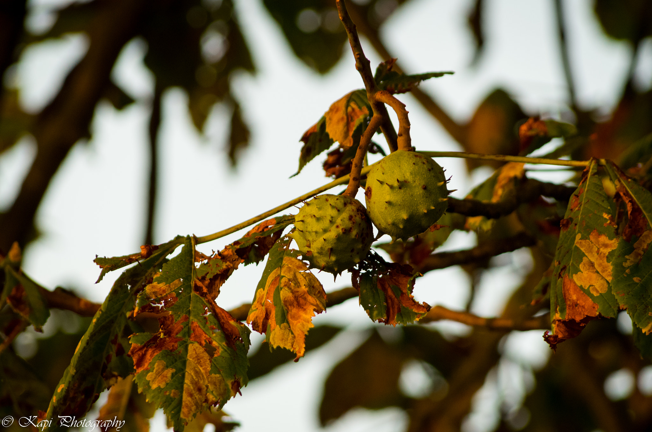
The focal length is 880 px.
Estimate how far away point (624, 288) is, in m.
0.497
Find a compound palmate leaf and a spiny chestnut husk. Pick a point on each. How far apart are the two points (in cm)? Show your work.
Compound palmate leaf: at (583, 260), depth ≈ 50.6 cm
Spiny chestnut husk: at (405, 194), depth ≈ 48.9 cm
Difference in the image plane ≈ 11.0 cm
Depth difference = 50.6 − 48.9 = 1.7 cm
Distance = √(difference in the image plane² + depth difference²) = √(11.0² + 1.7²) = 11.1 cm
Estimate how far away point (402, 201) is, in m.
0.490
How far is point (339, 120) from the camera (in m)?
0.581
